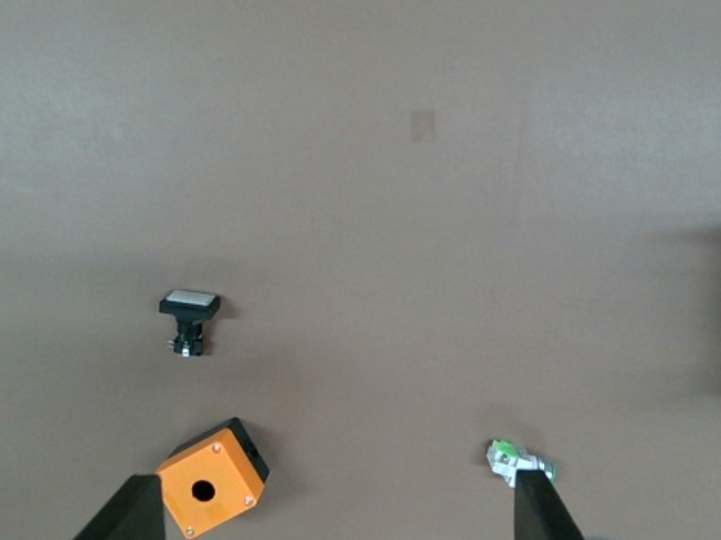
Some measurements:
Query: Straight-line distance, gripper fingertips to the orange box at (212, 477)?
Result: 427 mm
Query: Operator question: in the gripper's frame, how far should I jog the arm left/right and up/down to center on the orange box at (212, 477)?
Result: left 143 mm, down 169 mm
